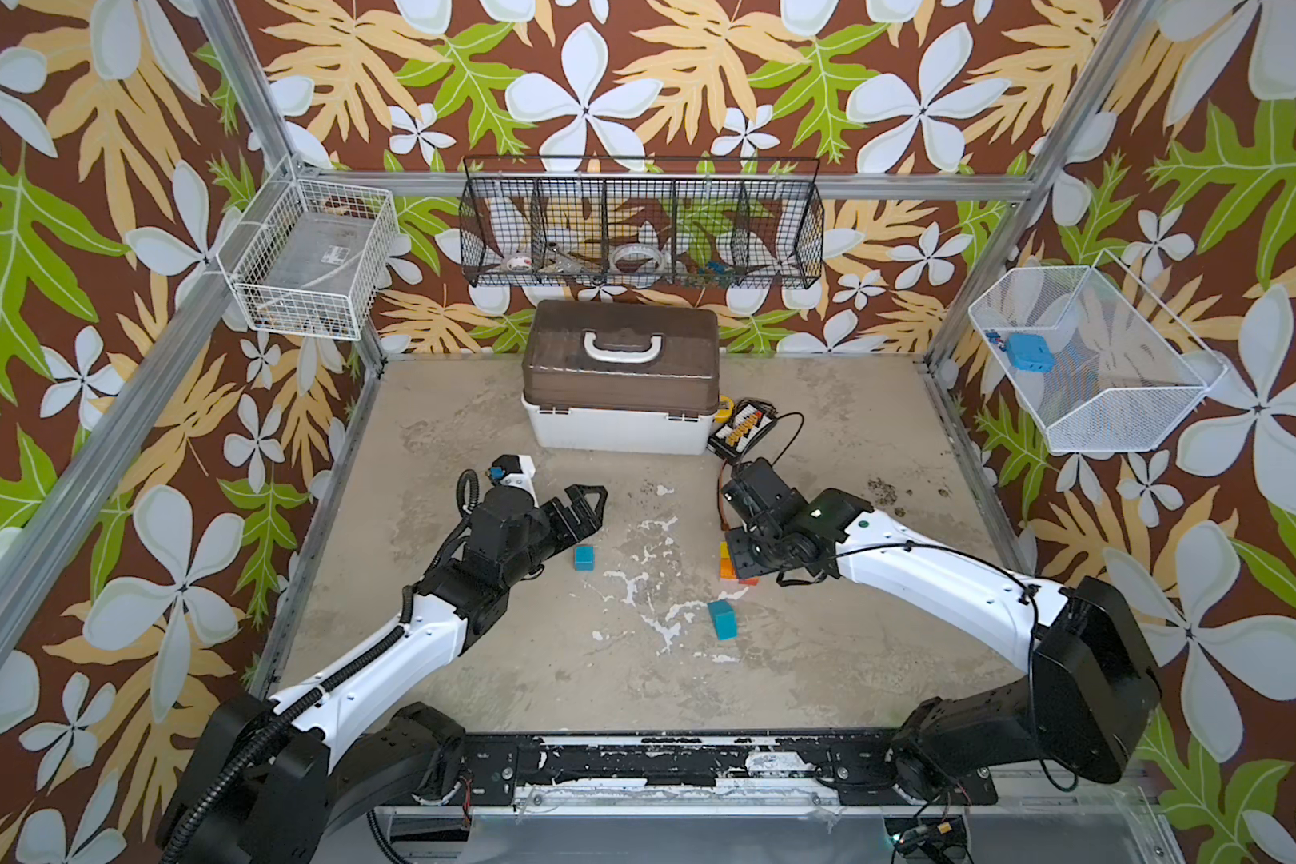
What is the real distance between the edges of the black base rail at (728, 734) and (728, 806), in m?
0.08
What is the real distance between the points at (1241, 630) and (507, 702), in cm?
86.7
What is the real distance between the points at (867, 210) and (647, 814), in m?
0.98
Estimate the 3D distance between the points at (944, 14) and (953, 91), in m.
0.11
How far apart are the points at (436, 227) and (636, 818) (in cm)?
95.1
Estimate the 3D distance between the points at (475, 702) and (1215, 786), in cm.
88.7
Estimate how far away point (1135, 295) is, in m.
0.77
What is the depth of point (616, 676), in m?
0.84
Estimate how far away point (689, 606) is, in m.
0.90
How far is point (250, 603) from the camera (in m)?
0.87
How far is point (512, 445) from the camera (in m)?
1.10
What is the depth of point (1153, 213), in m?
0.75
